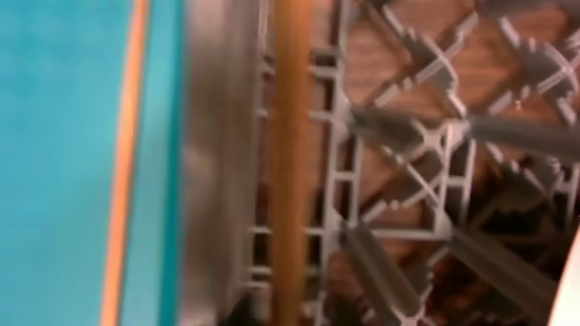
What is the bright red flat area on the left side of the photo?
It's teal blue, not red.
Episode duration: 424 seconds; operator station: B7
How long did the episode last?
The episode lasted 424 seconds.
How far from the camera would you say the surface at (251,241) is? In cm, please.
18.9 cm
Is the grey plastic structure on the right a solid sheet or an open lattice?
It is an open lattice with gaps between its bars.
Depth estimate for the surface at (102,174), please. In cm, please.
19.1 cm
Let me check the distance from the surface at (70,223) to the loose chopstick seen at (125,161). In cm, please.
4.1 cm
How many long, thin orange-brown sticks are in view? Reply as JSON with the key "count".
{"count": 2}
